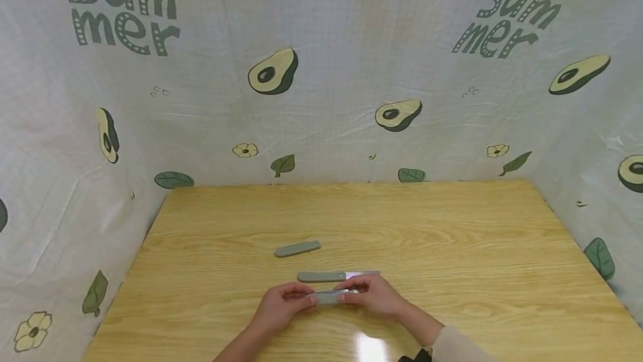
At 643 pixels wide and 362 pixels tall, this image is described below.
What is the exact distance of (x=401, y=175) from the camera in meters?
0.802

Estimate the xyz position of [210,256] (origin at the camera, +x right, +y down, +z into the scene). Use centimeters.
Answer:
(-23.7, 17.9, 68.0)

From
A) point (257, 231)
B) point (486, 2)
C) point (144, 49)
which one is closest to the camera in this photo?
point (486, 2)

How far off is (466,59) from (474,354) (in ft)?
1.737

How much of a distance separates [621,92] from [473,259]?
18.32 inches

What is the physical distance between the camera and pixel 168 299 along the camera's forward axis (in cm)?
62.0

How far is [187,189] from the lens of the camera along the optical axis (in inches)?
32.95

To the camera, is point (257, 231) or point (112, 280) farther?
point (257, 231)

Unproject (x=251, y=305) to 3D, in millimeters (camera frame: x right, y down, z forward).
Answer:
(-133, 264, 604)

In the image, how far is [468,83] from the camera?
22.37 inches

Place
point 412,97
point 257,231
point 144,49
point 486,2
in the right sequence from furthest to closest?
point 257,231 > point 412,97 > point 144,49 > point 486,2

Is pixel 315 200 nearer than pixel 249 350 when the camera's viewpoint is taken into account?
No

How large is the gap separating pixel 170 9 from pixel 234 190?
483 millimetres

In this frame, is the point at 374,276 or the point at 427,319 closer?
the point at 427,319

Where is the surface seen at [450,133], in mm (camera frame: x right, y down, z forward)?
(307, -125, 692)

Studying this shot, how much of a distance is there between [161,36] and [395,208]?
0.616m

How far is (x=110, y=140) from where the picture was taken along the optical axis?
60.3 centimetres

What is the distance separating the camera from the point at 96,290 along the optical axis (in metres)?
0.558

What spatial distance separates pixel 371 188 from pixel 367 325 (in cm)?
38.3

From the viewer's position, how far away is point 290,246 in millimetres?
697

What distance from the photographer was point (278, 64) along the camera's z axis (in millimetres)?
543

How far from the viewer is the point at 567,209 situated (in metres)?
0.688

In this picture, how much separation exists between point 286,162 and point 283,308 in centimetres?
38.2
